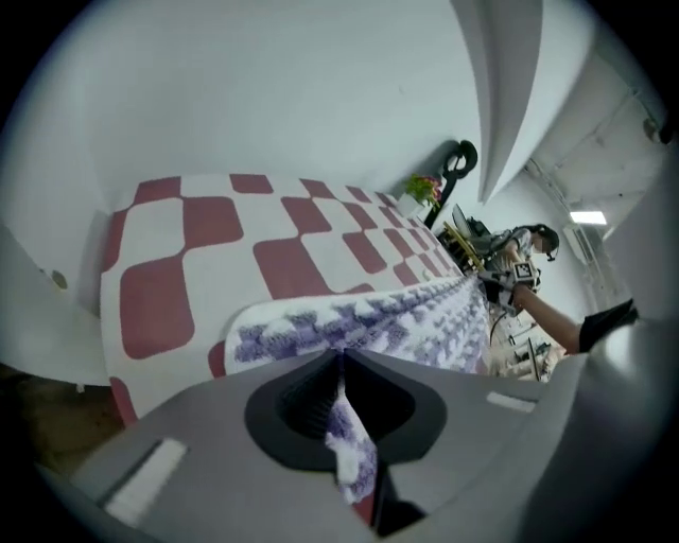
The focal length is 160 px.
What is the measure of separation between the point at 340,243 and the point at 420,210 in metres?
0.397

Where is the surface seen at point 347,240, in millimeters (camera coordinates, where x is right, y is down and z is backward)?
(13, -50, -261)

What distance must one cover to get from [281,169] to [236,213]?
0.195m

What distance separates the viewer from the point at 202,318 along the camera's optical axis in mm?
105

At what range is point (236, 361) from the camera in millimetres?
111

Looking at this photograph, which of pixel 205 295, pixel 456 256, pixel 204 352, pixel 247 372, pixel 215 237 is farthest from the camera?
pixel 456 256

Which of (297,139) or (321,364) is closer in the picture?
(321,364)

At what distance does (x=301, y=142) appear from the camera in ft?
0.910

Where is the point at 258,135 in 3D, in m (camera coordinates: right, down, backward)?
(-0.146, -0.244, -0.217)

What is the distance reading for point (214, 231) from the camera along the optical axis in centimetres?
14.9

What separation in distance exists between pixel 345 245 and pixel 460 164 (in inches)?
35.67

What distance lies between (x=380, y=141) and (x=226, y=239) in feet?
1.555

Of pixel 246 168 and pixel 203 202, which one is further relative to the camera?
pixel 246 168

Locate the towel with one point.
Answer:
(414, 313)

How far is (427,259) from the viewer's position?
403 millimetres

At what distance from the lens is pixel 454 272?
0.495 meters

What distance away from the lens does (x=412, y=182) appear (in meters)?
0.437

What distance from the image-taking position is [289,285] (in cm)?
16.4
